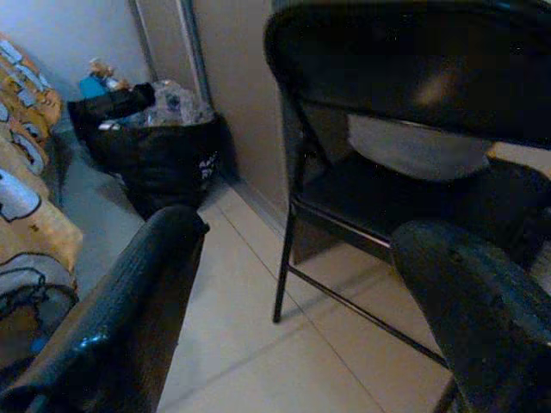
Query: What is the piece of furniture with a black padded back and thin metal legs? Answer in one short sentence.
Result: It is a folding chair.
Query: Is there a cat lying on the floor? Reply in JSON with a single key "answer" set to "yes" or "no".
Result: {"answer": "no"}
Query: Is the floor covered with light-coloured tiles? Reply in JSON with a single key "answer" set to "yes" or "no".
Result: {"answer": "yes"}
Query: Which one is less deep in the scene, the spot at [367, 22] or the black folding chair at pixel [405, 112]? Reply in plain English.
Result: It's the spot at [367, 22].
Query: Measure the spot at [367, 22] to the black folding chair at pixel [405, 112], straight line. Reply in plain English.
Result: I get 0.140 meters.
Query: Please tell me the depth of the spot at [320, 360] as seen from the camera. Reply in plain English.
Result: Roughly 0.814 meters from the viewpoint.
